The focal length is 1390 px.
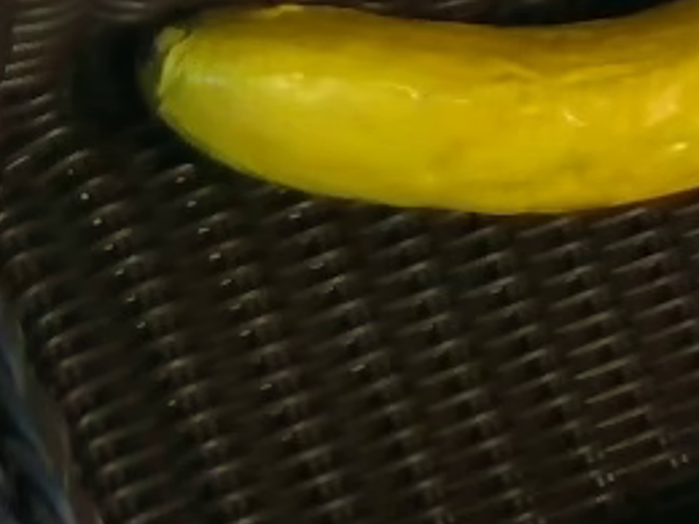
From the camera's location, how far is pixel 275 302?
27.0 cm

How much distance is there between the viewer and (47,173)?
258 millimetres

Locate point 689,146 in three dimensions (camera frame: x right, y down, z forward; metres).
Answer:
(0.064, -0.022, 0.264)

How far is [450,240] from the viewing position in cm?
28.4

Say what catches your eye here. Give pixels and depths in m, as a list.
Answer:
- banana [573, 100]: 0.254 m

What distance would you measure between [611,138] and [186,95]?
3.07 inches

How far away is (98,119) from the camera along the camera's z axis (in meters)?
0.262

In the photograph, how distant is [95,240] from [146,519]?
0.174 feet

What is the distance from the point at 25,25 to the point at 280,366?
8.1cm

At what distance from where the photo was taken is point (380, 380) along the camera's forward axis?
0.904 ft

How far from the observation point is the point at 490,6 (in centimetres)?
28.3

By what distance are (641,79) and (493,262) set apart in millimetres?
51

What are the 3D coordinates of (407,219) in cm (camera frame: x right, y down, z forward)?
(1.2, -0.9, 28.1)

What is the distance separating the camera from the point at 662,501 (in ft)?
0.960

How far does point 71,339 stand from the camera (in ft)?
0.841
